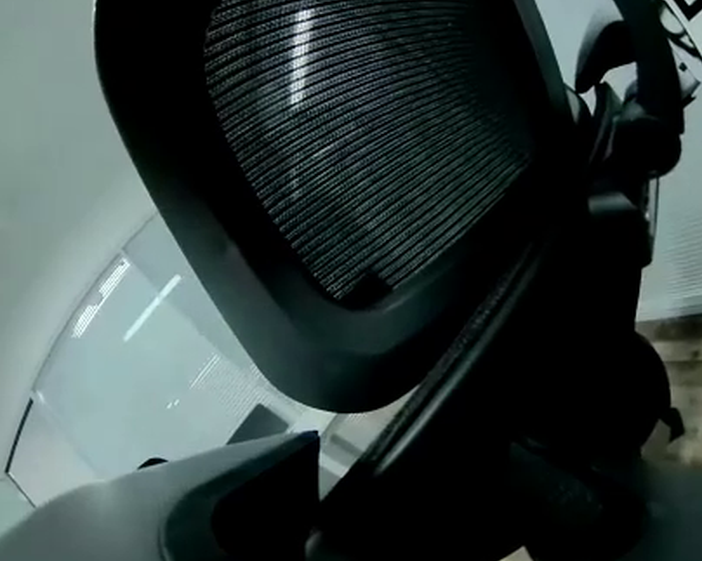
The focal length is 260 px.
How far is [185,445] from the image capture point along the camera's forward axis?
1425 mm

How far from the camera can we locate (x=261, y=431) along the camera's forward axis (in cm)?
150.7

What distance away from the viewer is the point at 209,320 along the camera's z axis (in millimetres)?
1641

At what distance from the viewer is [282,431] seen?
5.019ft

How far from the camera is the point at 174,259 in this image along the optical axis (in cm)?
169.3

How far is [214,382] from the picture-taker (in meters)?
1.55

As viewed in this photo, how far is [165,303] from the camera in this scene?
1.62 metres

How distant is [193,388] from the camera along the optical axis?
1525 millimetres

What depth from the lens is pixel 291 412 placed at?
1586 mm
